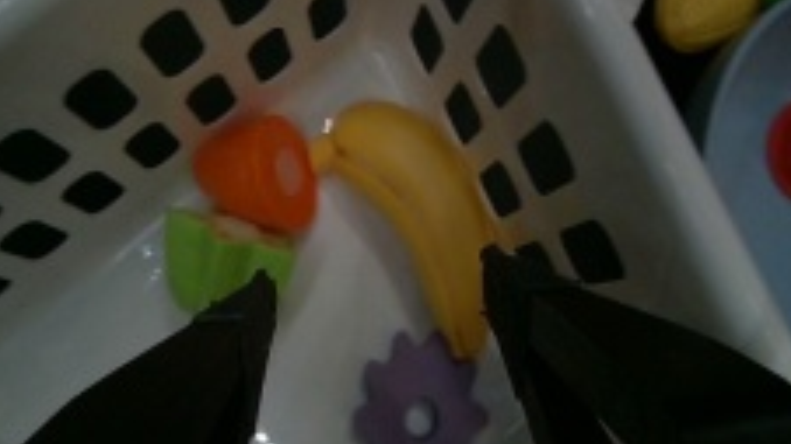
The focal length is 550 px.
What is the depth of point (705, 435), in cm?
7.1
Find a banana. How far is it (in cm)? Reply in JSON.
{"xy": [390, 155], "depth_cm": 21.6}
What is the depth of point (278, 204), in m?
0.213
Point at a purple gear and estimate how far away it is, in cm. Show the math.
Position in the image: (418, 421)
Opposite edges: (355, 419), (488, 419)
Apparent size = 488 - 355 = 133 px
Physical size ≈ 5.5 cm
Distance from the camera = focal length · physical size / apparent size = 550 · 5.5 / 133 = 22.7 cm
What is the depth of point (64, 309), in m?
0.233
